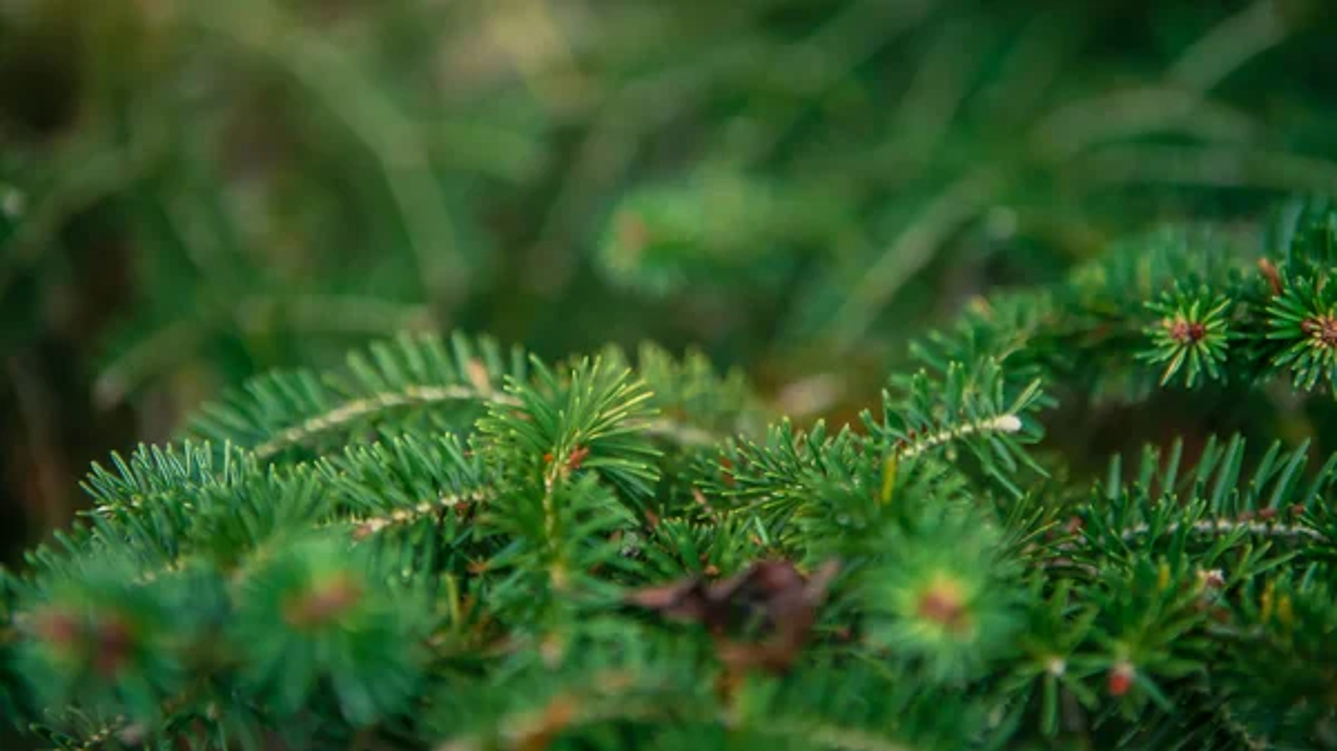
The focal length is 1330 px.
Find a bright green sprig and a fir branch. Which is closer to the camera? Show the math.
Bright green sprig: pixel (1191, 335), depth: about 38.0 cm
Fir branch: pixel (373, 411), depth: about 43.0 cm
Compare the depths: 38.0 < 43.0
Closer: bright green sprig
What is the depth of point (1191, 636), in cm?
34.2
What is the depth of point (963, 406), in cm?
38.5
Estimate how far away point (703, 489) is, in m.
0.40
